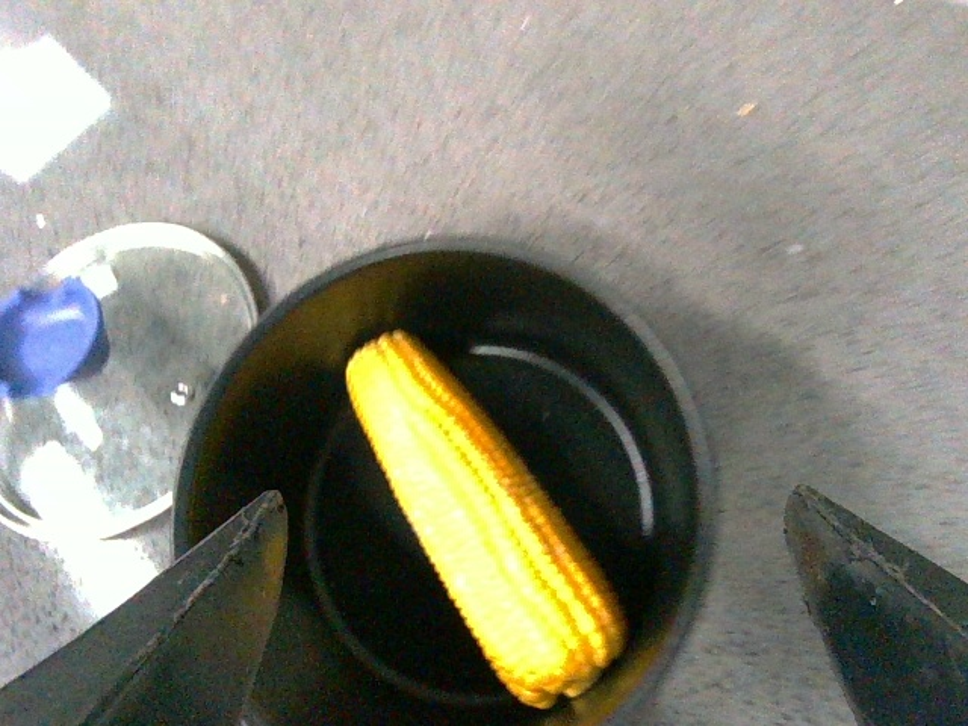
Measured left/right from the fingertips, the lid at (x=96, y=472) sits 197 millimetres left.
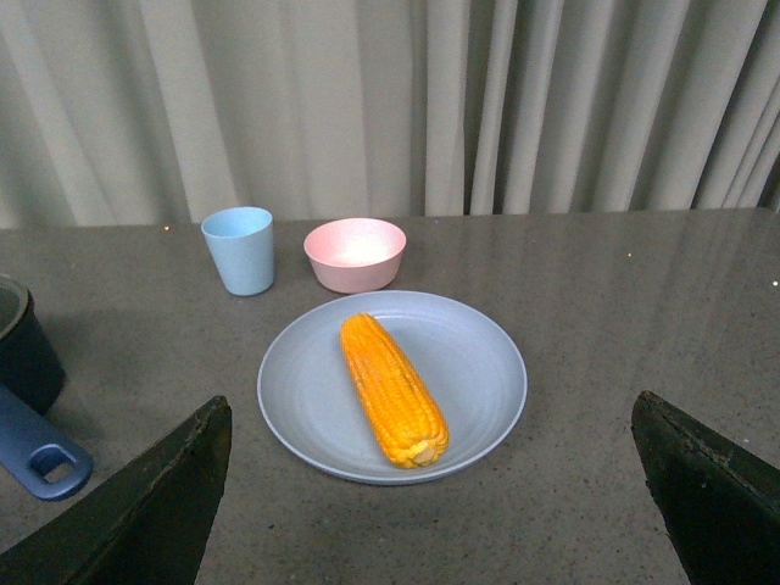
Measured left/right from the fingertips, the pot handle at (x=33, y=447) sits 207 millimetres left.
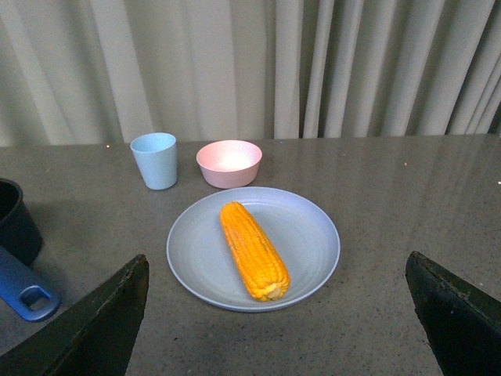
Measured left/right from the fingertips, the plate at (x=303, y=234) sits 66 millimetres right.
